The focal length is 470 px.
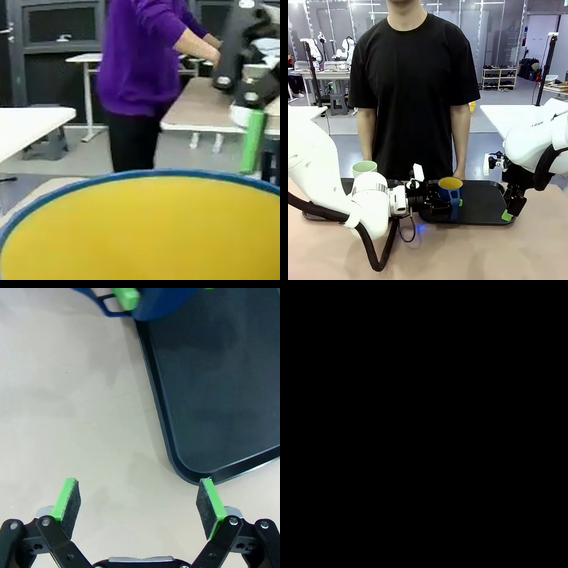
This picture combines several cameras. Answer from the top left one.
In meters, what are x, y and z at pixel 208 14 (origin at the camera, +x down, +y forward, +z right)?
(-1.149, 4.106, 0.607)

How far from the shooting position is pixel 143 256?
130 mm

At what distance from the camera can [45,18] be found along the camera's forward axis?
4.38 m

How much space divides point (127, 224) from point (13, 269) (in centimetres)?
4.0

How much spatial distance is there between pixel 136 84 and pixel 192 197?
1.50 meters

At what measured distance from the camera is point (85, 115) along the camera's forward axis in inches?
179.02

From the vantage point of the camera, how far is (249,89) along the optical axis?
25.6 centimetres

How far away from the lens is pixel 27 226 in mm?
107

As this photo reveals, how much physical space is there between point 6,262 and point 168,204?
5.1cm

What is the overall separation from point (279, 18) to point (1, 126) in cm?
85.8

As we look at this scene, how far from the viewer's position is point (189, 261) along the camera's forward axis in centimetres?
13.0

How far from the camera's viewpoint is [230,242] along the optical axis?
124mm

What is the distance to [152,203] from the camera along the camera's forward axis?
0.13 meters

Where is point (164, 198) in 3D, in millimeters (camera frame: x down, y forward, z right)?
(16, 128, 7)

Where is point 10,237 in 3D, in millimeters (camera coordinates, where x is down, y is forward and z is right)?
(21, 100, -29)

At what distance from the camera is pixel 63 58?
4.45 metres
